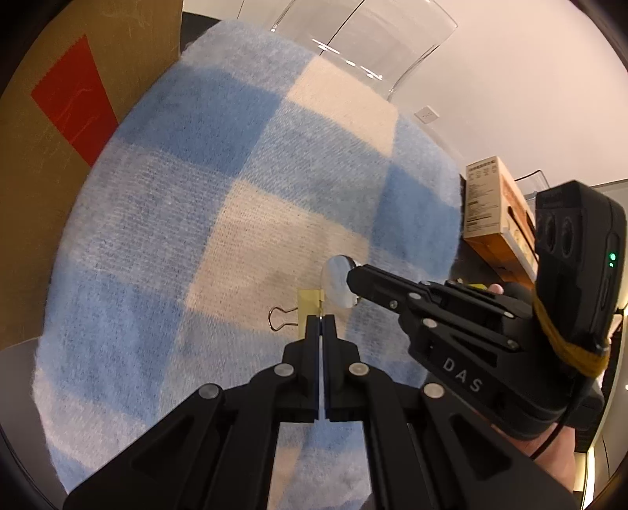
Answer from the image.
Looking through the camera, the point at <373, 157> is about 23 cm away.
Looking through the camera, the wall socket @ <427, 115> is about 90 cm away.
Looking through the camera, the point at <154, 98> is about 13 cm away.
Looking through the camera, the point at <247, 313> is about 16 cm away.
Looking through the camera, the point at <337, 297> is about 19 cm away.
Looking through the camera, the point at <410, 269> is about 23 cm away.
The distance from the camera to the point at <141, 235> is 13 cm.
The distance from the camera to the point at <135, 324> is 13 cm.
